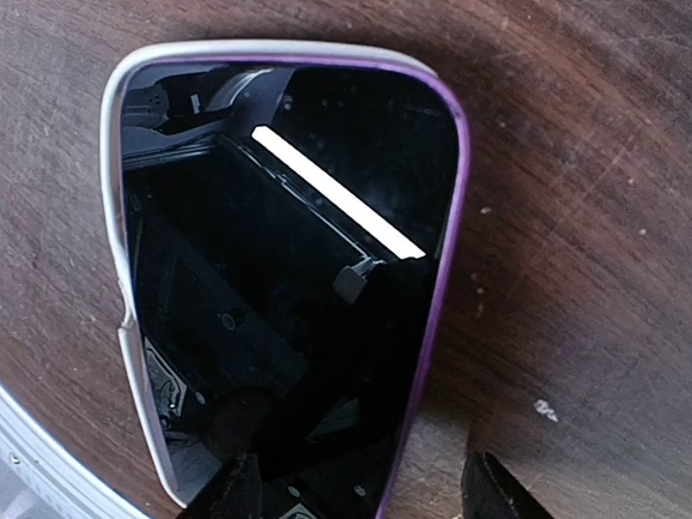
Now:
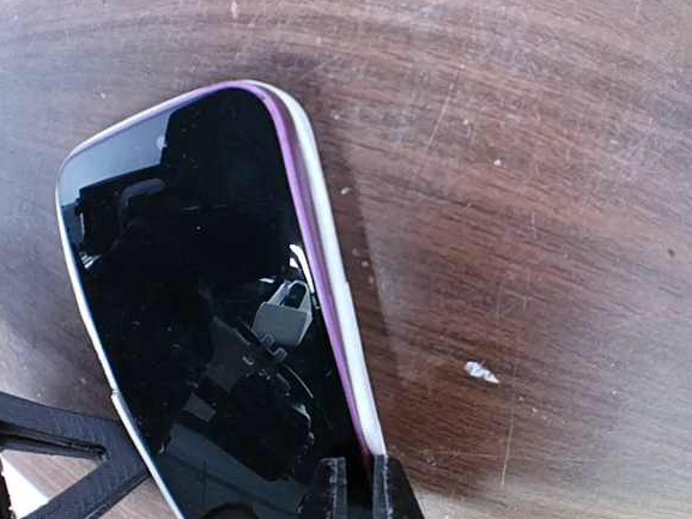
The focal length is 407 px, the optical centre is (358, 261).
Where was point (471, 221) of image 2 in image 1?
[597, 279]
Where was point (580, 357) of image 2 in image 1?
[630, 415]
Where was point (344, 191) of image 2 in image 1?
[484, 210]
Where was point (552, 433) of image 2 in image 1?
[579, 468]
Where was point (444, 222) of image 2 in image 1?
[573, 273]
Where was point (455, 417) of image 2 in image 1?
[505, 442]
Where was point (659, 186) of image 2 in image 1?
out of view
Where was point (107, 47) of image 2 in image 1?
out of view
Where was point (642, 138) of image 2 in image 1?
out of view
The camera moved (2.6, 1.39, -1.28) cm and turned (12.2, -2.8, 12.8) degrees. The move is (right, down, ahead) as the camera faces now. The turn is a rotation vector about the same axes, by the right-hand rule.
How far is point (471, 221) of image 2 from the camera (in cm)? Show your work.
Same point in image 1: (597, 279)
Lens distortion: too large to triangulate
Depth by eye ≈ 7.4 cm
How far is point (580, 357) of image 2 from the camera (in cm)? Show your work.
Same point in image 1: (630, 415)
Lens distortion: too large to triangulate
Depth by eye ≈ 7.5 cm
